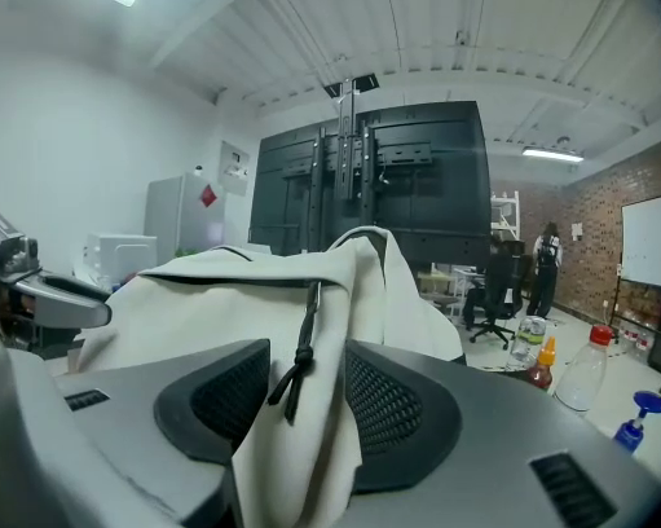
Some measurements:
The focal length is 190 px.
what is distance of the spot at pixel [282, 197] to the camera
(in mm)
Around 1008 millimeters.

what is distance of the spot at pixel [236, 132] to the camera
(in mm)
Around 2016 millimeters.

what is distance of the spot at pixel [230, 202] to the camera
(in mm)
Around 2154 millimeters.

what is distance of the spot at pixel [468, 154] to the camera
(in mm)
Around 644 millimeters.

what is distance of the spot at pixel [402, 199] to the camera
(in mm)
Around 756 millimeters.

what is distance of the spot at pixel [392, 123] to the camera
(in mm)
Around 749 millimeters.

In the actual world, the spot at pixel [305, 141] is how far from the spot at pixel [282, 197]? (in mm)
Around 336 millimeters.

